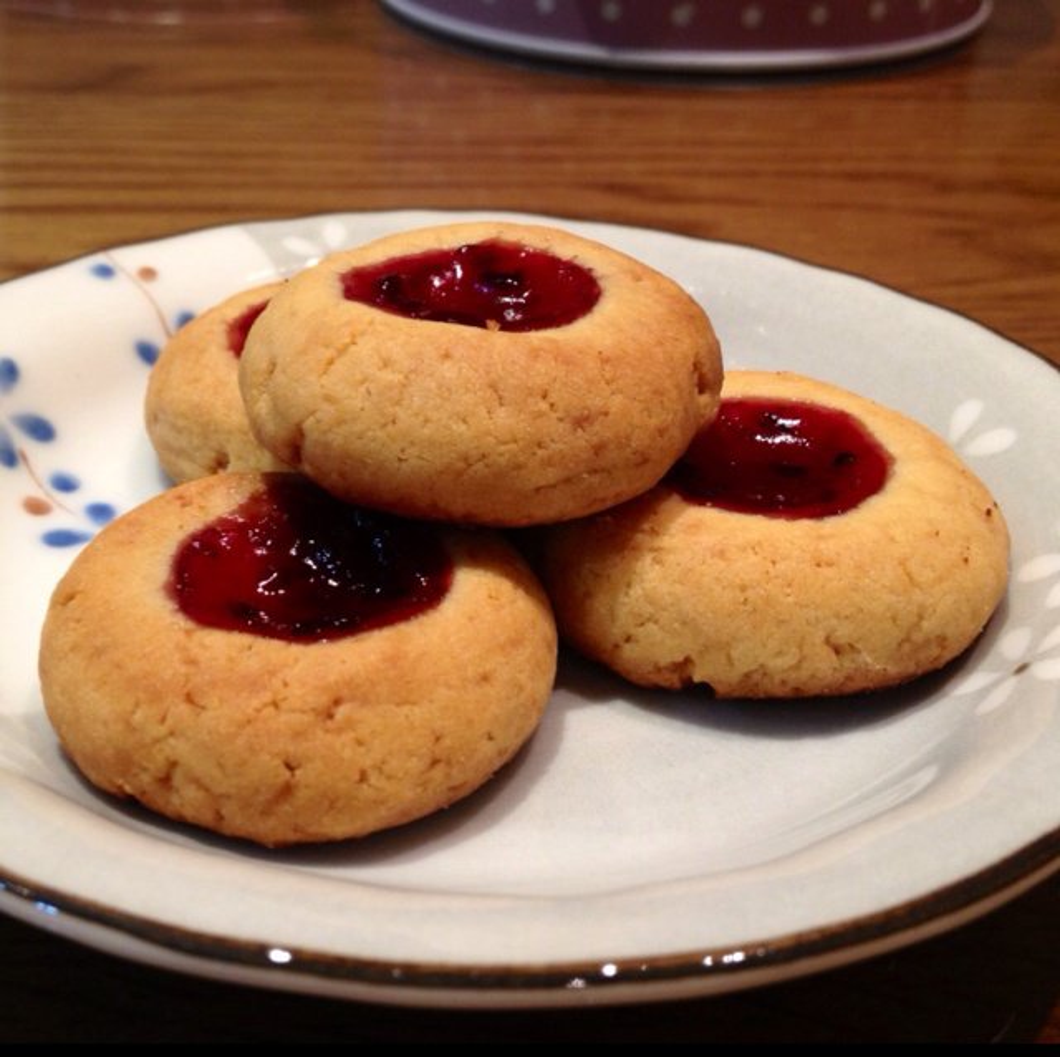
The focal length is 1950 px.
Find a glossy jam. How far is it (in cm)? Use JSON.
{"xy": [308, 565], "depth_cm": 19.2}
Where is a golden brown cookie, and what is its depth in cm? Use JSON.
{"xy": [293, 658], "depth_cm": 18.0}
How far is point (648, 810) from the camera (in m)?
0.191
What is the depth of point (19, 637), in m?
0.209
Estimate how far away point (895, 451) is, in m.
0.213
